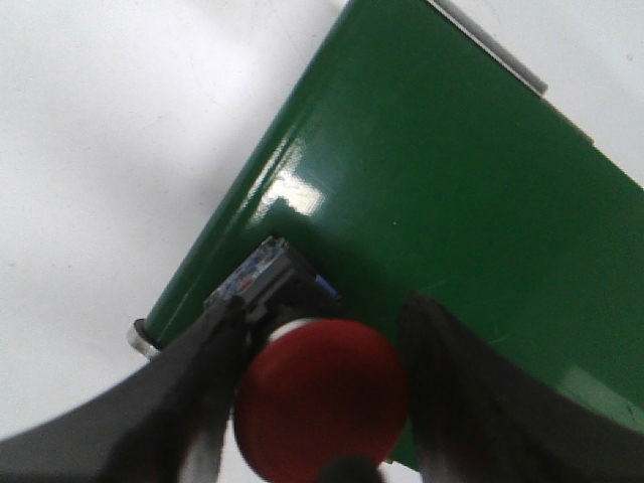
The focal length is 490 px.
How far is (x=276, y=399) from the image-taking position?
10.3 centimetres

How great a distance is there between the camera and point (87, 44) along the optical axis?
0.213 m

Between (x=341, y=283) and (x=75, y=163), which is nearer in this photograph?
(x=341, y=283)

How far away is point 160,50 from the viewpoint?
220 mm

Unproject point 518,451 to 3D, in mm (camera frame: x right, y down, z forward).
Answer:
(27, 32, 68)

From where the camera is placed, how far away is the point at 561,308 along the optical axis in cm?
20.8

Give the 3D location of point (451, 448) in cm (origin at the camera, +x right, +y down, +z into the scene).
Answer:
(2.4, 4.2, 9.1)

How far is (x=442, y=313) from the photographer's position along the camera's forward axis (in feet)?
0.370

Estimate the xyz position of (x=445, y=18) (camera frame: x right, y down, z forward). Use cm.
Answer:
(4.4, -7.1, 17.6)

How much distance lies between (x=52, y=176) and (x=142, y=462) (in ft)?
0.607

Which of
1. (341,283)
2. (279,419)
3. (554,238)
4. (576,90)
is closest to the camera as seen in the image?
(279,419)

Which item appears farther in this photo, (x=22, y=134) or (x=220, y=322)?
(x=22, y=134)

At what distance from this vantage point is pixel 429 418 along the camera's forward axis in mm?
103

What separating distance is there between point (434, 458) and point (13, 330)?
0.659 ft

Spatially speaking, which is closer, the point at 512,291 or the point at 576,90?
the point at 512,291

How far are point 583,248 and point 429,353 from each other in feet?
0.437

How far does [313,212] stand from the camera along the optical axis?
0.574 ft

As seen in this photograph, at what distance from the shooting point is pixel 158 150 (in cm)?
22.6

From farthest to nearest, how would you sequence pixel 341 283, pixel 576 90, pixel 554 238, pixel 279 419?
pixel 576 90 → pixel 554 238 → pixel 341 283 → pixel 279 419

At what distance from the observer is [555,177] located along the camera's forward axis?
0.651ft

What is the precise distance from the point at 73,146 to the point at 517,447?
0.692 feet

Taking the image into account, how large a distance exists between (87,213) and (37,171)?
0.087 ft
